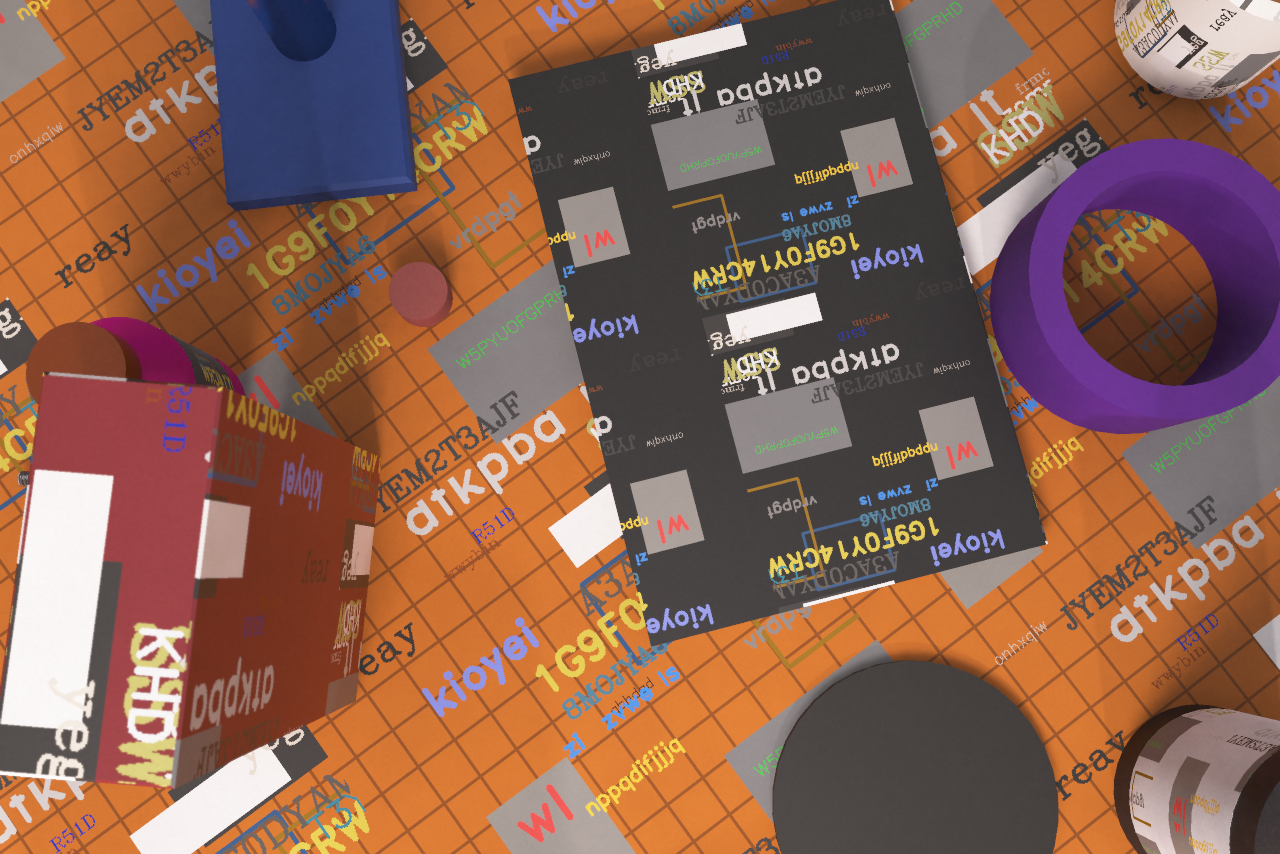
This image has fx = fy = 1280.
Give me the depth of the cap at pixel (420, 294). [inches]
I'd estimate 18.6 inches.
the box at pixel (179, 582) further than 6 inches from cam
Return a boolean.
true
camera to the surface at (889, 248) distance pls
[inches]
18.9 inches from the camera.
